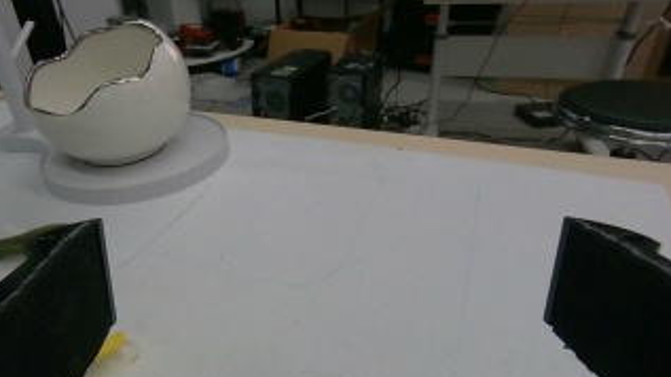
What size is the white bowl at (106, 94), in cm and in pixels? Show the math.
Actual size: about 12.3 cm
Edge pixels: (40, 132), (182, 61)
Size in the image = sqrt((182 - 40)^2 + (132 - 61)^2) = 159 px
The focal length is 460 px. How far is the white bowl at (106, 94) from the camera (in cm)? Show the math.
Distance from the camera = focal length * actual size / size in the image = 460 * 12.3 / 159 = 35.6 cm
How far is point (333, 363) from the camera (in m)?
0.221
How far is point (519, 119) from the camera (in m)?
2.025
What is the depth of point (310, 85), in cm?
175.2
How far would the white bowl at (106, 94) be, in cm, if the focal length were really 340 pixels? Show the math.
Distance from the camera = focal length * actual size / size in the image = 340 * 12.3 / 159 = 26.3 cm
